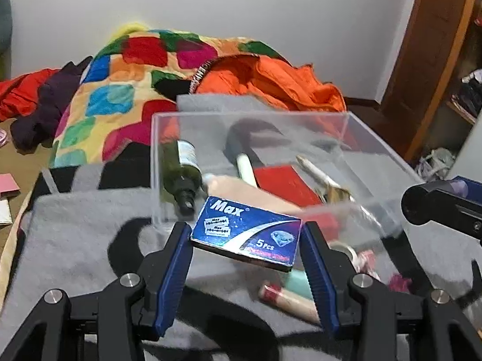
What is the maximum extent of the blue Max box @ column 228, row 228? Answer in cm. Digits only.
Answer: 4.7
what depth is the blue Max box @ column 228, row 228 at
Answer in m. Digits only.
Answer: 0.120
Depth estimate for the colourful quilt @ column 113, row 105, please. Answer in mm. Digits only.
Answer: 608
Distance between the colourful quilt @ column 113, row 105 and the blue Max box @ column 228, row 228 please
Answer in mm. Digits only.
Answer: 609
